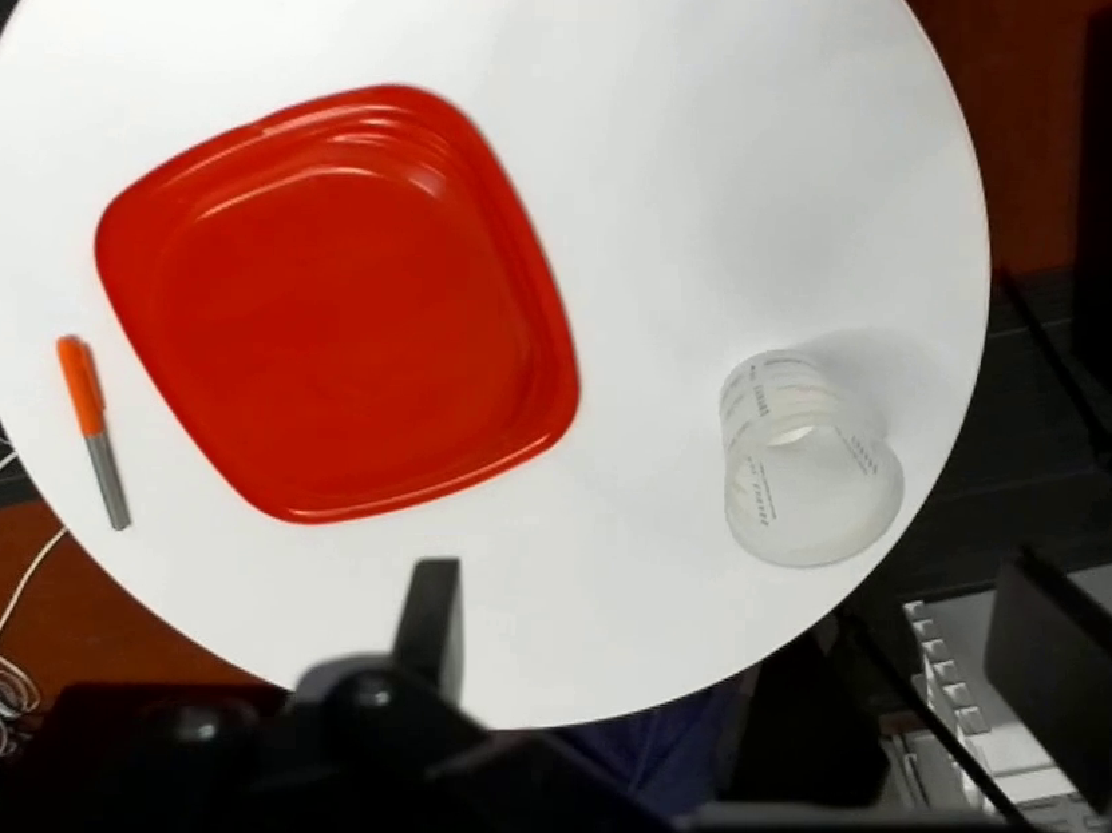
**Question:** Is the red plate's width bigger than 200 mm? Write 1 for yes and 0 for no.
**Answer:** 1

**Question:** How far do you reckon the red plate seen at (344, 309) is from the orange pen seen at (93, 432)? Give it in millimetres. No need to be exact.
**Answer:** 197

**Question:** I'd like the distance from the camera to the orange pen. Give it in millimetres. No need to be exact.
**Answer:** 635

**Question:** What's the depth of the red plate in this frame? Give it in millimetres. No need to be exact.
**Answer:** 575

